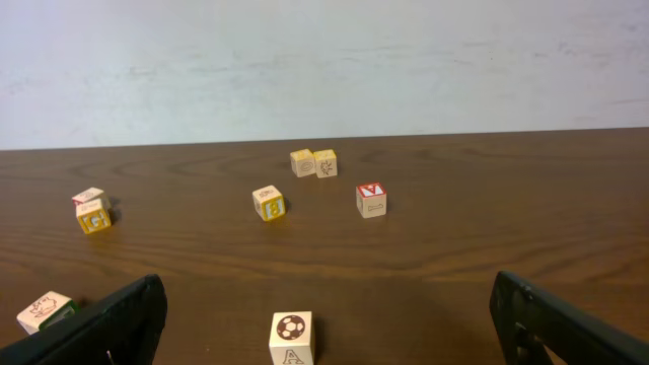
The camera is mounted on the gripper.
The gripper tips — how far from the white-faced block near [291, 344]? A rough figure will do. Reply in plain English. Answer: My estimate: 16 centimeters.
What is the projected distance from the fingertips to the pale block near [370, 192] along the approach direction? A rough figure will do. Reply in plain English. Answer: 27 centimeters along the approach axis.
Is the pale block near [370, 192] right of the gripper or left of it? Reply in plain English. Answer: Right for the pale block near [370, 192].
